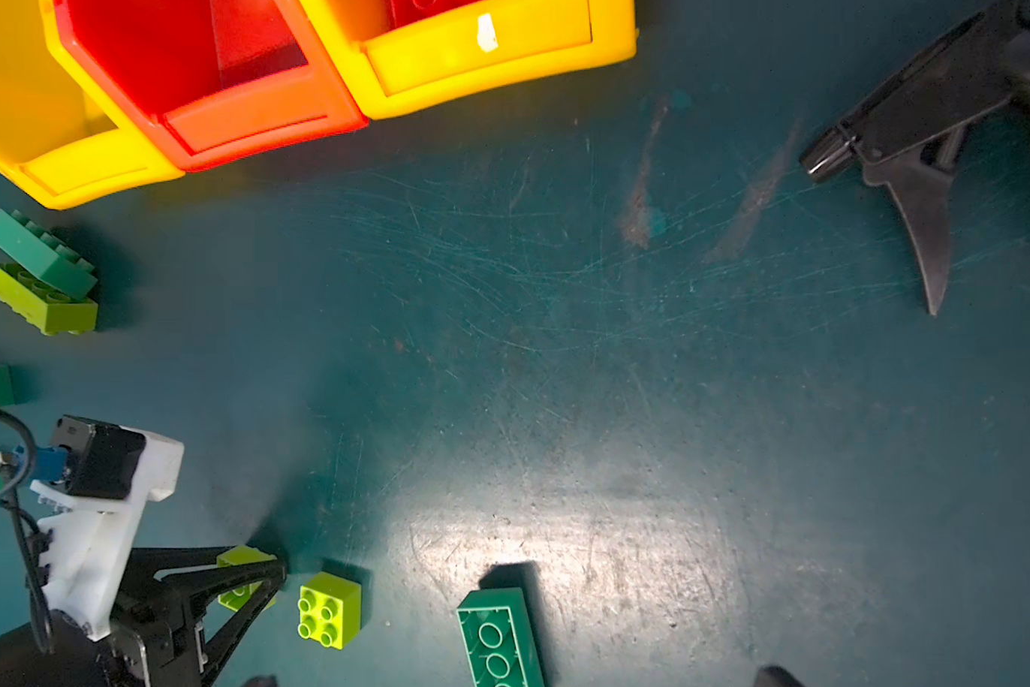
Check whether the width of the lime square brick at (x=331, y=600) is under 6 centimeters. (yes/no)
yes
At what distance from the camera does the lime square brick at (x=331, y=600) appear?
30.2 centimeters
